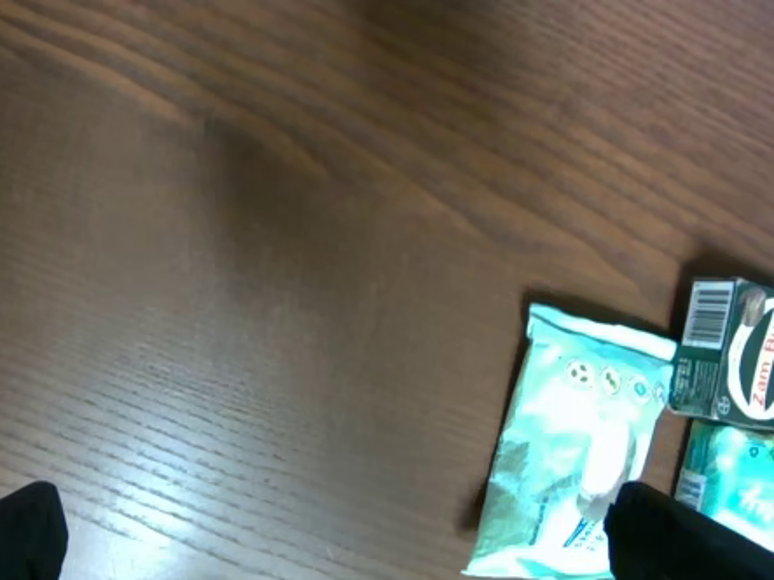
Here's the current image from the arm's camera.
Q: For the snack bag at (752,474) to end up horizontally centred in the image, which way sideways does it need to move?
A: left
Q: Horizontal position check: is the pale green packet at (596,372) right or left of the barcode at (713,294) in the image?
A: left
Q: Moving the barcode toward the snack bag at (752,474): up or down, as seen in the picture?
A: down
